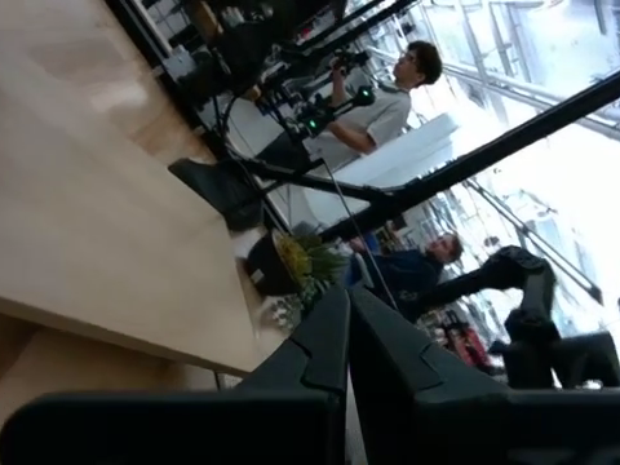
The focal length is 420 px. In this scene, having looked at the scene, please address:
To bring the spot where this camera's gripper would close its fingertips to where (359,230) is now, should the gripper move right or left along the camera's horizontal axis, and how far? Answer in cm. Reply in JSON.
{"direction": "right", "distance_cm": 8.7}

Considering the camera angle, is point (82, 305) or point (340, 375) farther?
point (82, 305)

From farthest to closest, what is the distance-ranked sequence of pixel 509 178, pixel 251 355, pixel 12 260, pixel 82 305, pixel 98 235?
pixel 509 178 → pixel 251 355 → pixel 98 235 → pixel 82 305 → pixel 12 260

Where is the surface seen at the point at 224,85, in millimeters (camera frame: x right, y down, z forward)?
(-145, -248, 710)

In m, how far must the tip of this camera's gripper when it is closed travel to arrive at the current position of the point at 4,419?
0.214

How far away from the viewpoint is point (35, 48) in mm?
402

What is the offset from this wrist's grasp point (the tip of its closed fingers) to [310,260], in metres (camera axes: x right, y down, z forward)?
(-0.011, 0.022, 0.518)

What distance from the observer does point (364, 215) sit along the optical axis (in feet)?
2.699

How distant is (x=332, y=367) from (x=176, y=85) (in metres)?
0.716

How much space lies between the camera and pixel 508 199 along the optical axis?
453.6cm

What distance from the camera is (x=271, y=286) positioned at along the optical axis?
591 millimetres

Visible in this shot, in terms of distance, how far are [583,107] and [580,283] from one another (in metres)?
4.082

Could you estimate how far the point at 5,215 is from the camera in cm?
21.6

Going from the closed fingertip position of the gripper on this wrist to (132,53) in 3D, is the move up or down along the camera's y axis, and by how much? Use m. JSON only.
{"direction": "up", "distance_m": 0.290}

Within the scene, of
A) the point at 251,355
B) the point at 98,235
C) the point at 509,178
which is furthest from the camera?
the point at 509,178

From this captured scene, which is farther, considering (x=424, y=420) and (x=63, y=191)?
(x=63, y=191)

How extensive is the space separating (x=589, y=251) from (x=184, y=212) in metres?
4.527

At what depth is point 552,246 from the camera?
4.354m

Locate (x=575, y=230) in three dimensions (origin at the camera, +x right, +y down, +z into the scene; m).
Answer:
(2.602, -0.019, 4.031)

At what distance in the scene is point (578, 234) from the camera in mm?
3999

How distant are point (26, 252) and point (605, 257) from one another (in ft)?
15.134

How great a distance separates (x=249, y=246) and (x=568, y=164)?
4060 millimetres

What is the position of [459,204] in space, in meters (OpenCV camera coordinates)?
(1.629, -0.302, 4.541)

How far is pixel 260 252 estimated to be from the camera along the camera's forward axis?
59.3 cm

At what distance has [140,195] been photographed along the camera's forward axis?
1.140ft

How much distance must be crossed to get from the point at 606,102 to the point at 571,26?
125.22 inches

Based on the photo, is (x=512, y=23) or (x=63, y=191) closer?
(x=63, y=191)
